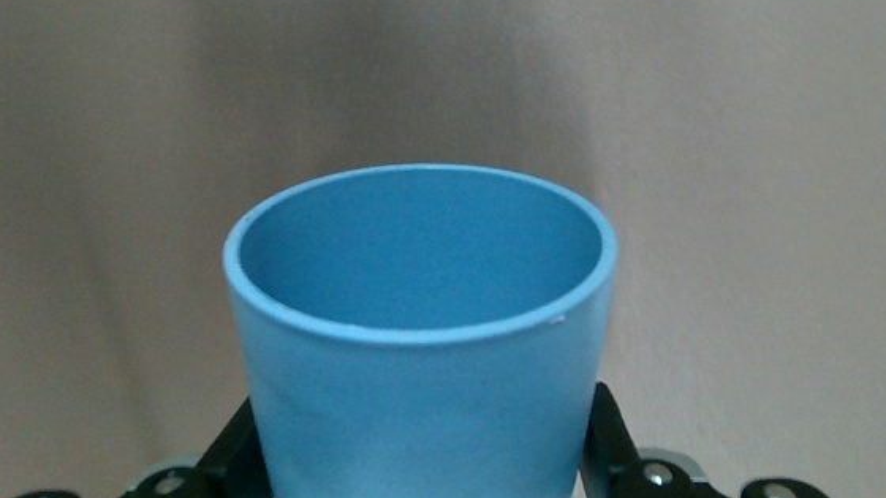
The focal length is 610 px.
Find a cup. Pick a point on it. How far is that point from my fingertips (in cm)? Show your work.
Where the fingertips would meet: pixel (432, 410), depth ≈ 16.4 cm
Cup: pixel (421, 304), depth ≈ 17.2 cm
Ahead = object depth - fingertip depth = 17.2 - 16.4 = 0.8 cm
Right of the fingertips ≈ -0.3 cm
Down from the fingertips ≈ -2.7 cm
Total distance = sqrt(ahead^2 + right^2 + down^2) = sqrt(0.8^2 + (-0.3)^2 + (-2.7)^2) = 2.8 cm
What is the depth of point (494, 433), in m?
0.111
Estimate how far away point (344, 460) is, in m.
0.111
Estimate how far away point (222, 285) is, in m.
0.212
